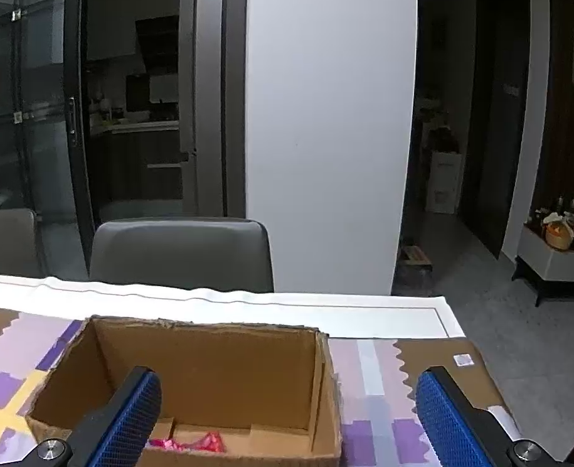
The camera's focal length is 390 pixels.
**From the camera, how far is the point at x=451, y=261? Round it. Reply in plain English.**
The point at x=451, y=261 sits 2.55 m from the camera.

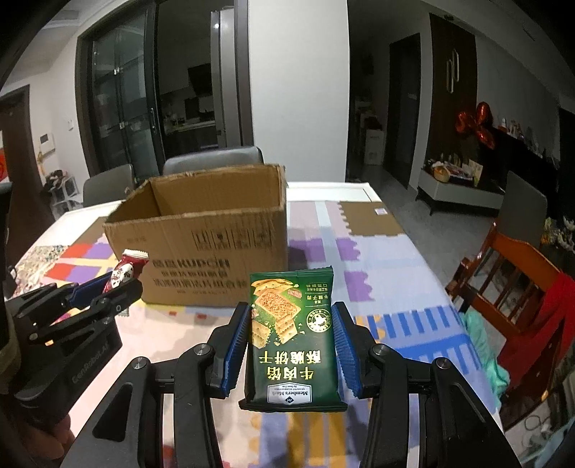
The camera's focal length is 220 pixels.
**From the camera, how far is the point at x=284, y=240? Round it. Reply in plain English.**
The point at x=284, y=240 sits 0.23 m from the camera.

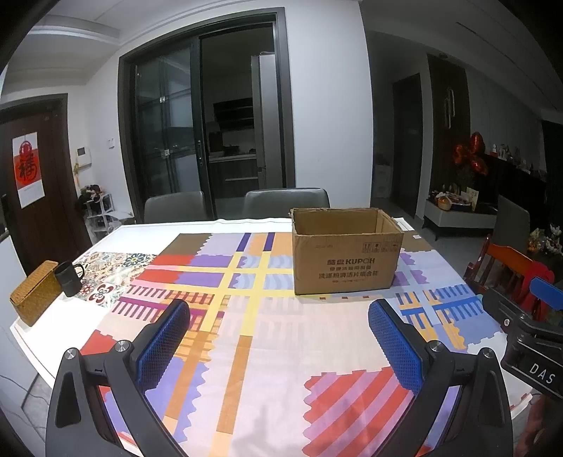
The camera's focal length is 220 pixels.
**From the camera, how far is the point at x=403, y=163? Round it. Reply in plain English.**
The point at x=403, y=163 sits 2.92 m from the camera.

